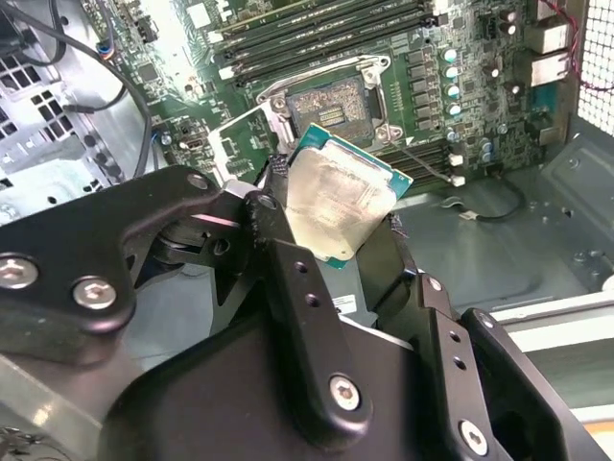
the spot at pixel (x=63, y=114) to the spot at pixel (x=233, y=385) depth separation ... 243 millimeters.
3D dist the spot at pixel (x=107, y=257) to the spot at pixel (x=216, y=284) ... 42 millimeters.
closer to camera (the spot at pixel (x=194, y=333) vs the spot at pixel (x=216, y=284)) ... The spot at pixel (x=216, y=284).
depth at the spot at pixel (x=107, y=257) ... 67 millimeters.
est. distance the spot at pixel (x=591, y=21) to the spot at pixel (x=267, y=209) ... 241 millimeters.
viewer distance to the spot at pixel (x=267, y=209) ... 110 millimeters.
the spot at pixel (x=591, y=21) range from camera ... 222 millimeters.
